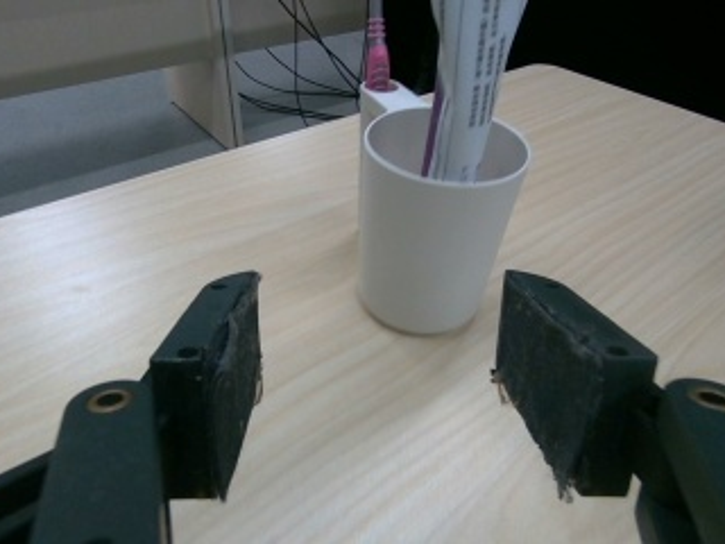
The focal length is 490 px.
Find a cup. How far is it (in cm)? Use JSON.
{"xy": [433, 221], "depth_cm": 22.5}
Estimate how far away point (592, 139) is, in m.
0.447
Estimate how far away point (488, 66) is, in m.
0.177
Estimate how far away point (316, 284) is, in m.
0.292
